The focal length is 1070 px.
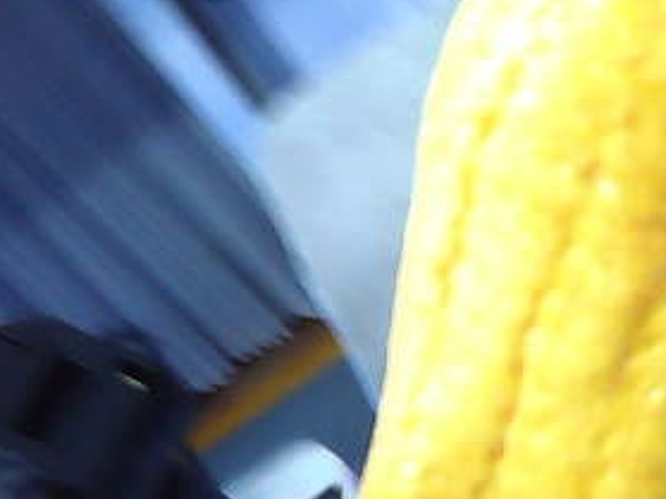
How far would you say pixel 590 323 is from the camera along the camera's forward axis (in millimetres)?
93

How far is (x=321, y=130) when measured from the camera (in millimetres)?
845

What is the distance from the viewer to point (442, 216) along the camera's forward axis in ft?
0.33

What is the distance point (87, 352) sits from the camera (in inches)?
18.47

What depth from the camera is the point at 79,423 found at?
1.481ft

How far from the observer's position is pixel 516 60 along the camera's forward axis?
95 millimetres

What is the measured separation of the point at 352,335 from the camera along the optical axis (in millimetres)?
654

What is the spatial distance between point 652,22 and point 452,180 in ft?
0.07

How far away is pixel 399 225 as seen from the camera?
697 mm

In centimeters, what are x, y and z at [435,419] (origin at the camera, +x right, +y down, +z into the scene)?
(0.9, 1.6, 10.0)

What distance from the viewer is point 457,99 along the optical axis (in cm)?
10.0

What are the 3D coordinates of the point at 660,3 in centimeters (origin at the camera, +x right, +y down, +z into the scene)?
(2.8, -2.1, 9.0)

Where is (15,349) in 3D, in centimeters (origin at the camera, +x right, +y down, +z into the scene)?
(-12.3, 4.0, 45.0)
